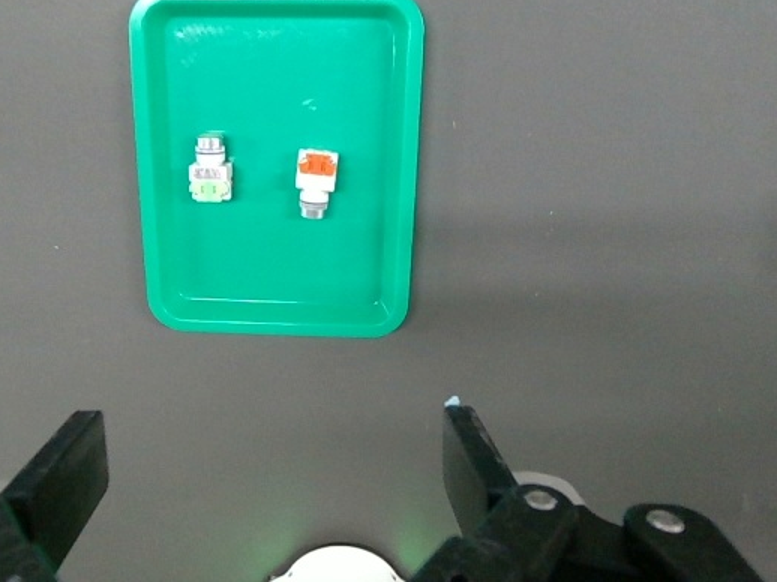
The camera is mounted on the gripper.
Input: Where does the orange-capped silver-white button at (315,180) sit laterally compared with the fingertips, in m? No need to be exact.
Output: To be in line with the orange-capped silver-white button at (315,180), the fingertips should slide 0.01 meters to the right.
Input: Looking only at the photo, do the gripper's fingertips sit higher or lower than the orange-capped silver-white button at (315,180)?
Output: The gripper's fingertips are lower in the photo.
